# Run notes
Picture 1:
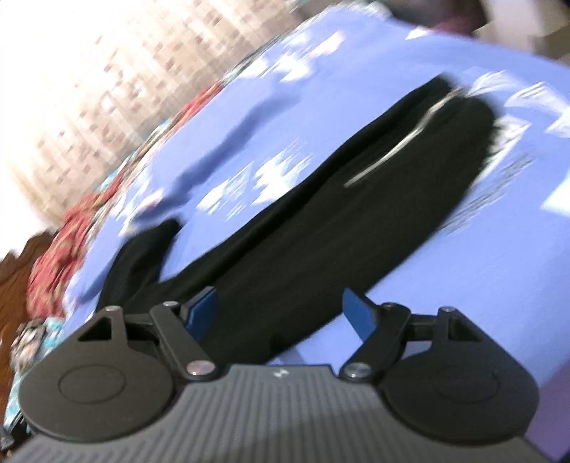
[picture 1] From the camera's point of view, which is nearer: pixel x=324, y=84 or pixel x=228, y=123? pixel x=324, y=84
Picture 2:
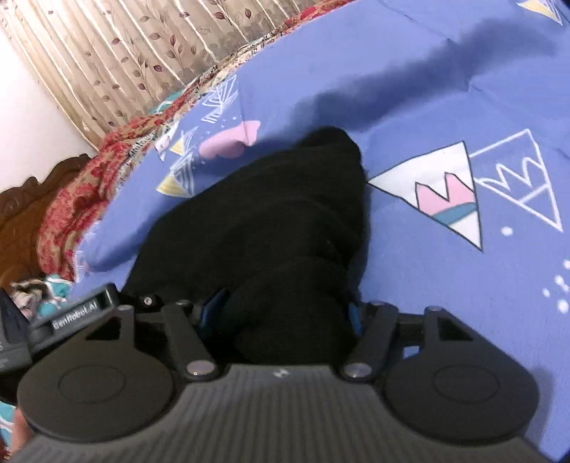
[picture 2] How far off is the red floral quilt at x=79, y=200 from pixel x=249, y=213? 34.4 inches
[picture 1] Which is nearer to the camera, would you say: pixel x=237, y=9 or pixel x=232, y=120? pixel x=232, y=120
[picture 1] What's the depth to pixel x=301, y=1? 34.7 inches
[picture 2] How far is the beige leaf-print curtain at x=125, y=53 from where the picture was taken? 33.9 inches
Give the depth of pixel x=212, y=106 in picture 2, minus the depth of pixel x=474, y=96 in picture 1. 8.0 inches
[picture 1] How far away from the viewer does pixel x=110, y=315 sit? 2.9 inches
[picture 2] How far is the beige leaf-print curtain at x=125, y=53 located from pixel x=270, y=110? 43.4 inches
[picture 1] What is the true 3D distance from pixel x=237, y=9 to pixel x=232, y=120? 36.3 inches
